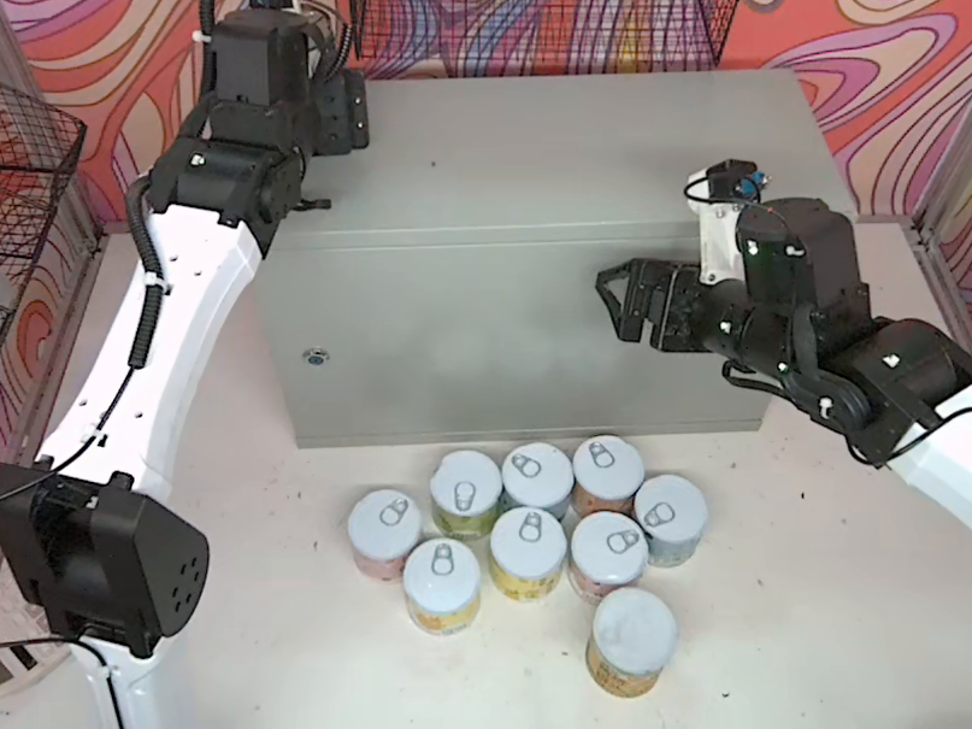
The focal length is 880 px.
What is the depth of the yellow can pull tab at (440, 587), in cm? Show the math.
Opposite edges: (440, 536), (440, 638)
True size ≈ 9.5 cm
Size in pixels = 638 - 536 = 102 px
Distance = focal length × true size / size in pixels = 880 × 9.5 / 102 = 82.0 cm
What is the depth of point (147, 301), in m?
0.524
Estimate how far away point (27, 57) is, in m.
1.049
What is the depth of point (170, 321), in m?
0.521
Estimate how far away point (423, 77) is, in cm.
110.4
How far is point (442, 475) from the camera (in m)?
0.926
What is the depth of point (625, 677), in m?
0.792
